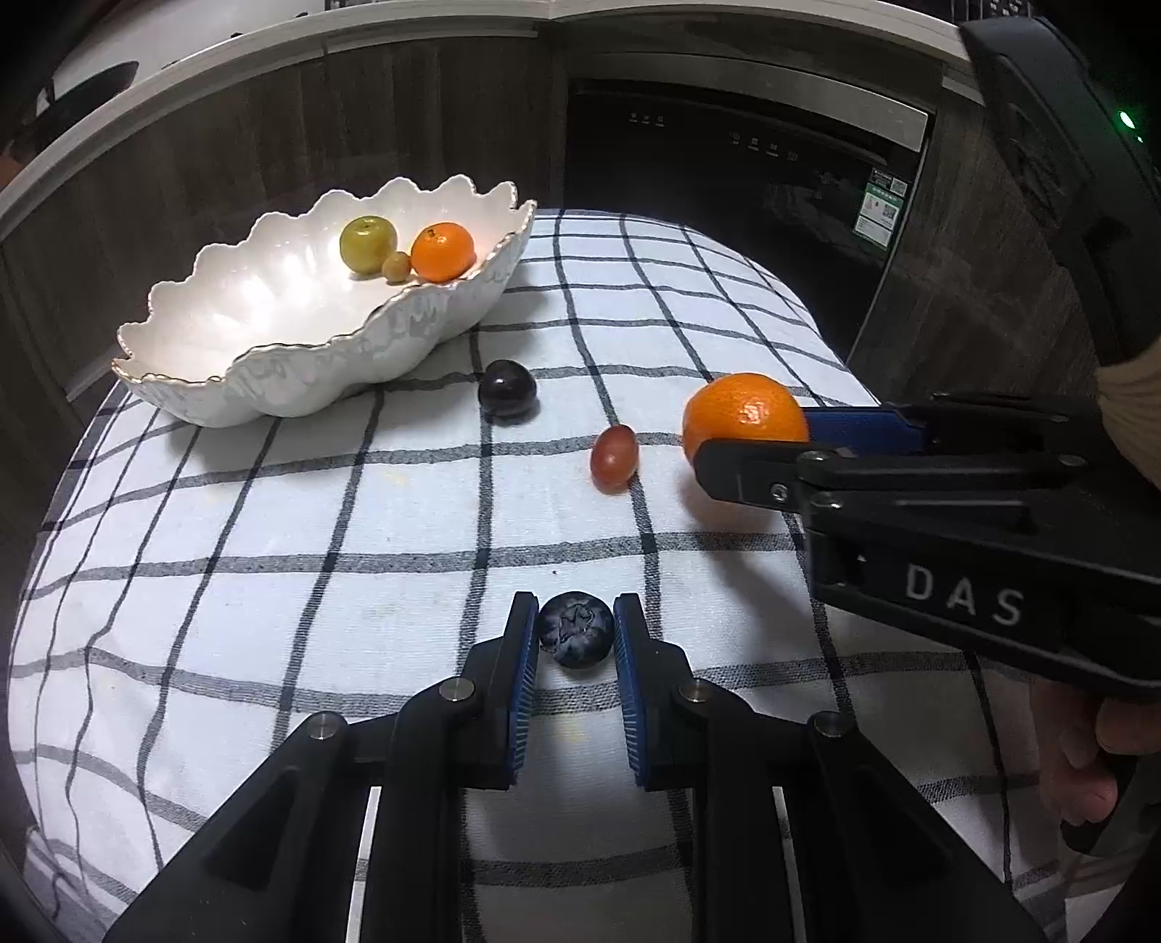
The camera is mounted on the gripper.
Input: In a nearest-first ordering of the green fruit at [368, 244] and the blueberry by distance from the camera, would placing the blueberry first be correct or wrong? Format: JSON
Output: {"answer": "correct"}
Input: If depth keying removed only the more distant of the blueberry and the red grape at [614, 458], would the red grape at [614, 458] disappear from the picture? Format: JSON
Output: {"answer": "yes"}
